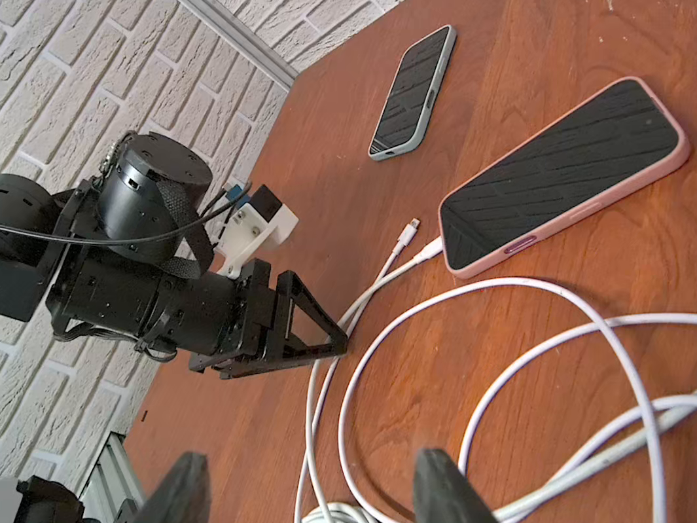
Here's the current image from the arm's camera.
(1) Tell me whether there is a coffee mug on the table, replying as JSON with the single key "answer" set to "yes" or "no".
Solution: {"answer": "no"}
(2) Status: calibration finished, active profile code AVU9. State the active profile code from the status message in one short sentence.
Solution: The active profile code is AVU9.
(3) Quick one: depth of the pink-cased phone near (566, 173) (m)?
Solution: 0.292
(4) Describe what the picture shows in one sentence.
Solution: A black robot arm reaches over a reddish-brown wooden surface holding two phones and some white cables, with a white brick-patterned wall behind.
